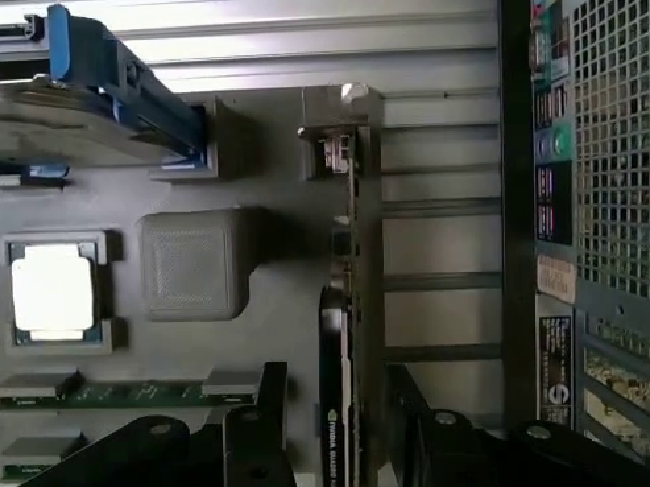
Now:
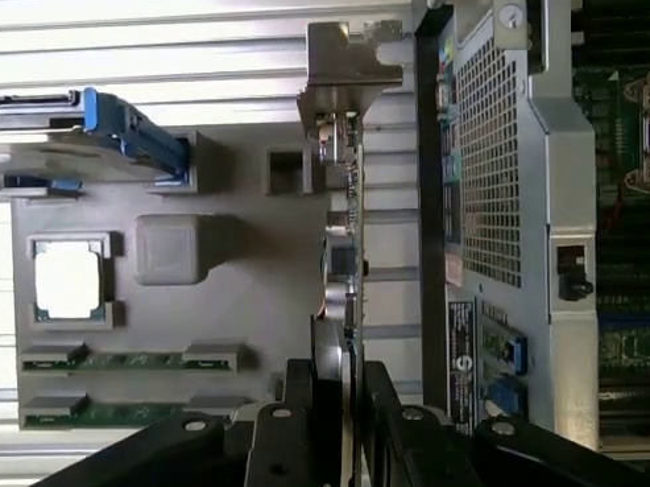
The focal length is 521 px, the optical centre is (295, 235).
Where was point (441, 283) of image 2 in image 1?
[529, 292]
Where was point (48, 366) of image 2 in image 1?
[31, 403]
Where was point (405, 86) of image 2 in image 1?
[482, 40]
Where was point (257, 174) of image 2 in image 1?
[295, 155]
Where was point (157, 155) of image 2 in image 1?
[165, 126]
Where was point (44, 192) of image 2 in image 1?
[17, 180]
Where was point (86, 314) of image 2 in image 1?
[77, 335]
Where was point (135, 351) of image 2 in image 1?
[141, 380]
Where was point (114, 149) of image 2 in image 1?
[104, 115]
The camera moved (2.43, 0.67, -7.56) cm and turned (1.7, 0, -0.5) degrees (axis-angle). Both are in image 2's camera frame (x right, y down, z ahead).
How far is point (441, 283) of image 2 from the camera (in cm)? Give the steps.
Same point in image 1: (529, 292)
Lens distortion: small
With the camera's turn undone = (529, 292) rotated by (-1.7, 0, 0.5) degrees = (529, 310)
Shift in x = 529 - 441 = 88 px
Pixels from centre = 529 - 295 = 234 px
Depth = (focal length * move right - pixels from centre * move ahead) / shift = (521 * 2.43 - 234 * (-7.56)) / 88 = (1266.03 - (-1769.04)) / 88 = 3035.07 / 88 = 34.5 cm
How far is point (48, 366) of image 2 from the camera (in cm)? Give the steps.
Same point in image 1: (31, 403)
Lens distortion: small
With the camera's turn undone = (31, 403) rotated by (-1.7, 0, 0.5) degrees = (27, 418)
Shift in y = 418 - 366 = 52 px
Pixels from centre = 418 - 235 = 183 px
Depth = (focal length * move down - pixels from centre * move ahead) / shift = (521 * 0.67 - 183 * (-7.56)) / 52 = (349.07 - (-1383.48)) / 52 = 1732.55 / 52 = 33.3 cm
